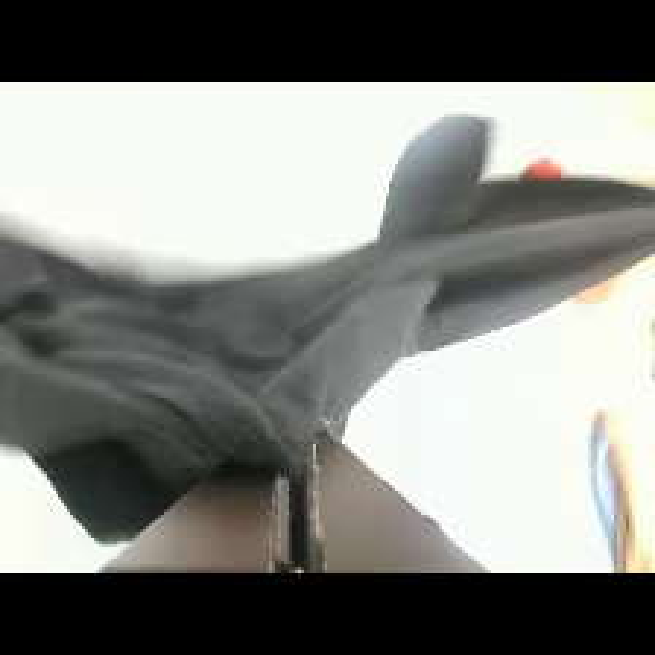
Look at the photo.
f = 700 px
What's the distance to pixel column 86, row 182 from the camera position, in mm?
445 mm, roughly.

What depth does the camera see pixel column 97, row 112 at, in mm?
Roughly 455 mm from the viewpoint.

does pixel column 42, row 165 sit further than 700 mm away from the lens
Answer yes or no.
No

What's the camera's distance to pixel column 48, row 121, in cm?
About 42.8 cm.

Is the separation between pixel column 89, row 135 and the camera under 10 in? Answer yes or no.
No

